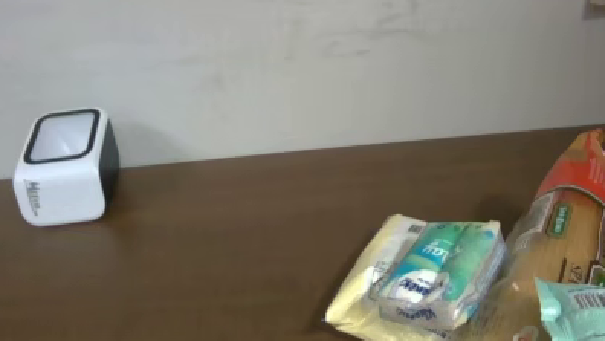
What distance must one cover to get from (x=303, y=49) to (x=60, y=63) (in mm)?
289

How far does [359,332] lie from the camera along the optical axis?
0.32 m

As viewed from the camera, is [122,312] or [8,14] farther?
[8,14]

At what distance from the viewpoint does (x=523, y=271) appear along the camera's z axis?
0.28 metres

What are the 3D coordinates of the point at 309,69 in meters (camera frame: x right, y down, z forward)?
(0.007, -0.118, 0.596)

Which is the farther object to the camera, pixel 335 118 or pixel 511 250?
pixel 335 118

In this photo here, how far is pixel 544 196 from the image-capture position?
0.34 m

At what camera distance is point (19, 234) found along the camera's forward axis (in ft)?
1.66

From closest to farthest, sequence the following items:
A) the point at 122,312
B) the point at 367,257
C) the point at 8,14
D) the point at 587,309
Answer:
1. the point at 587,309
2. the point at 367,257
3. the point at 122,312
4. the point at 8,14

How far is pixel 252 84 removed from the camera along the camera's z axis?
60.2 cm

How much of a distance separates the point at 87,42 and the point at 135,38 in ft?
0.18

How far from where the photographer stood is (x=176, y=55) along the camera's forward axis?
1.918ft

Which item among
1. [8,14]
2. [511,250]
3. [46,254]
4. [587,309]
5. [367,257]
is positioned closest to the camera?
[587,309]

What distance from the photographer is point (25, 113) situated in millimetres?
611

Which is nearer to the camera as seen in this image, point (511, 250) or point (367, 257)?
point (511, 250)

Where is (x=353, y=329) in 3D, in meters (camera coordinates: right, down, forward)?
(0.033, 0.104, 0.320)

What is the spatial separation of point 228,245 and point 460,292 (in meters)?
0.24

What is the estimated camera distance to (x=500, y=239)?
29.8 cm

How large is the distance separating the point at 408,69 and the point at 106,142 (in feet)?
1.18

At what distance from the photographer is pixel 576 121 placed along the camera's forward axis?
631mm

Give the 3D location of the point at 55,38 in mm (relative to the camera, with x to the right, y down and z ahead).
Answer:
(-287, -152, 573)

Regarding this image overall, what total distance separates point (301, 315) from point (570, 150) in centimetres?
22.6

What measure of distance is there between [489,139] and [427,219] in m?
0.21
